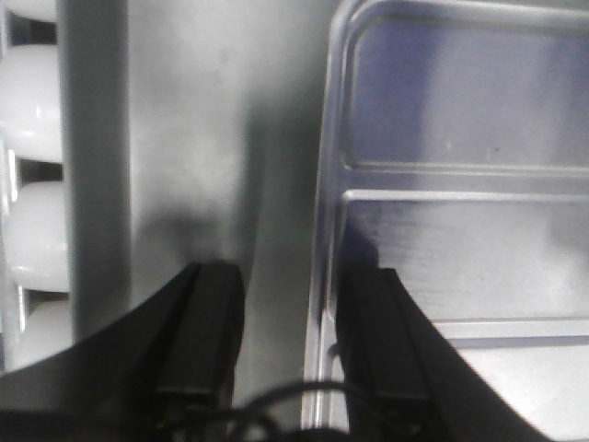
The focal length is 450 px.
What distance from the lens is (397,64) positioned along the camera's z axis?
11.5 centimetres

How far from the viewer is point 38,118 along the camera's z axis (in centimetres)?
10.0

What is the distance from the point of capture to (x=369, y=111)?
0.118m

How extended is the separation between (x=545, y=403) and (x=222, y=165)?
131 mm

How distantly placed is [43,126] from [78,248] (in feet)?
0.092

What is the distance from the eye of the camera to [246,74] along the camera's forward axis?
4.56 inches

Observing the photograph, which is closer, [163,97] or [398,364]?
[398,364]

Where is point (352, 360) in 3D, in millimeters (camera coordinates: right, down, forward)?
(14, 34, 97)

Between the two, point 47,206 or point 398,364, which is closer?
point 398,364

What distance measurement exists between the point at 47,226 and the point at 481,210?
0.113 metres

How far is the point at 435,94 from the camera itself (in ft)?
0.386

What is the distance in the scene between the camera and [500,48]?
115mm

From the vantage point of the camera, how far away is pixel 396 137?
12.0cm

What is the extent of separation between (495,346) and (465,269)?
3.0 centimetres

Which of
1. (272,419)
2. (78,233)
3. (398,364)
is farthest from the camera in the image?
(272,419)

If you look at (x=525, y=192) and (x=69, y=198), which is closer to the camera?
(x=69, y=198)

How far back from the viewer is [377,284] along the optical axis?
0.357 feet

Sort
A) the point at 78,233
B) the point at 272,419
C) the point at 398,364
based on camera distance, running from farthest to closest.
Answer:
1. the point at 272,419
2. the point at 78,233
3. the point at 398,364

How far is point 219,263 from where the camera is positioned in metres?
0.128

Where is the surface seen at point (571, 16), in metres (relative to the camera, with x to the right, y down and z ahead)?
(0.072, -0.046, 0.115)

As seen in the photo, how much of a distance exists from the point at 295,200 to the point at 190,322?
47 millimetres

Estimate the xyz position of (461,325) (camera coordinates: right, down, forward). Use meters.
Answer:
(0.054, 0.038, 0.139)

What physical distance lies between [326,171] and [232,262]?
38 mm
